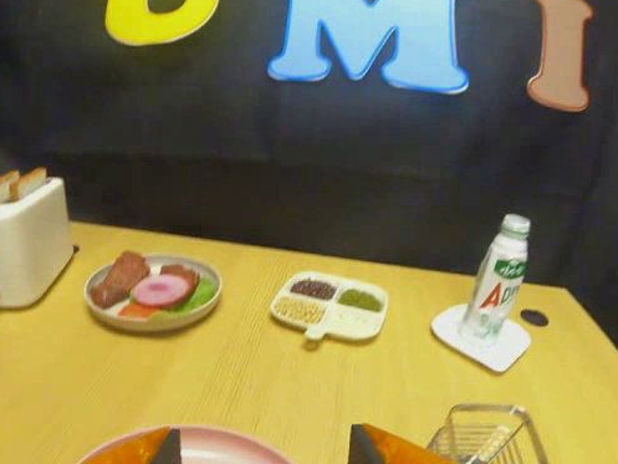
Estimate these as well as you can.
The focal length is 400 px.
whats closer to the camera the spot at pixel 205,394 or the spot at pixel 551,35
Tell me briefly. Answer: The nearer one is the spot at pixel 205,394.
Estimate depth: the spot at pixel 392,287. Give it in inches. Tell me briefly. Answer: It's roughly 26.5 in from the lens.
Who's closer to the camera, the spot at pixel 532,380 or the spot at pixel 73,92? Tell me briefly. Answer: The closer one is the spot at pixel 532,380.
Length of the straight line joining the spot at pixel 73,92 and the spot at pixel 205,394? Give it in inches. Tell me briefly. Answer: My estimate is 28.7 in.
How far into the scene is the spot at pixel 20,39, counting from the camera? Give it in inches. Tell me briefly. Answer: Depth: 25.1 in.
Camera-to-spot at pixel 359,162 range? Give it in inches. Tell me briefly. Answer: I'd estimate 27.2 in.
